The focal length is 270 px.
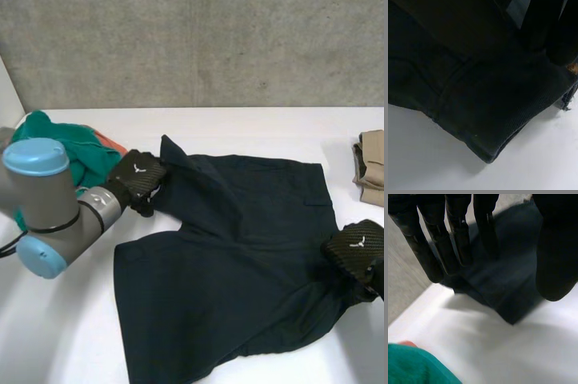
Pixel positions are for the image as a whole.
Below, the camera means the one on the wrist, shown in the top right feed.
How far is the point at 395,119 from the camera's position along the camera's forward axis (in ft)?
0.515

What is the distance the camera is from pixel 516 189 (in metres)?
0.172

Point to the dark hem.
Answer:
(480, 108)

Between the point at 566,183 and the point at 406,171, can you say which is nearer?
the point at 406,171

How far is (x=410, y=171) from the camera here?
0.150 m

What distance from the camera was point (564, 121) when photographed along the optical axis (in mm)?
211

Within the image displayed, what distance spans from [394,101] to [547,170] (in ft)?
0.355

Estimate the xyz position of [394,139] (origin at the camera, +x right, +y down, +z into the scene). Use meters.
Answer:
(-0.045, 0.023, 0.153)

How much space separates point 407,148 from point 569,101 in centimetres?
13.0

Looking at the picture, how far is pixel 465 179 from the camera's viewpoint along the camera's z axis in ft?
0.528

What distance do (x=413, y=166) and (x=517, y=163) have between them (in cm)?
6.4

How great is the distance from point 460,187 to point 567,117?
0.103 meters

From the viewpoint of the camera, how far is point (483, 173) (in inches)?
6.56

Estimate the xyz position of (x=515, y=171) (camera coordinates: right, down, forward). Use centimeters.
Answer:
(2.1, 4.8, 17.6)

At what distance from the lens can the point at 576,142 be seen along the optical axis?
208mm

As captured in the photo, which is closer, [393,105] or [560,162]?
[393,105]

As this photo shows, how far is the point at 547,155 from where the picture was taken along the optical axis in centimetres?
19.2
